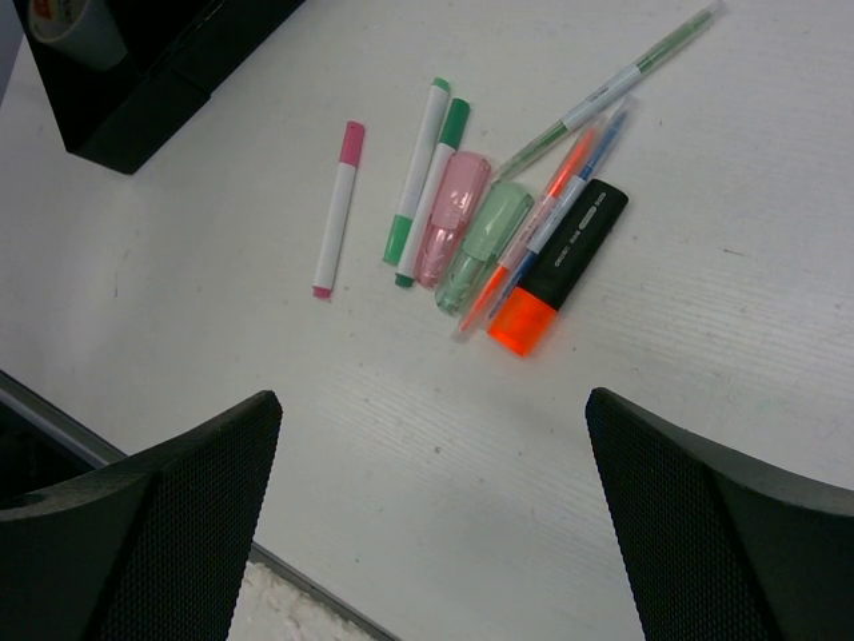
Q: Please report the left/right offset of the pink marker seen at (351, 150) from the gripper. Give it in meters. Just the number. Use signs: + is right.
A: -0.057
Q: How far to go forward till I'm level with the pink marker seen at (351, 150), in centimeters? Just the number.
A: 23.8
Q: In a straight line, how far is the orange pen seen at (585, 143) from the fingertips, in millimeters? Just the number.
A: 208
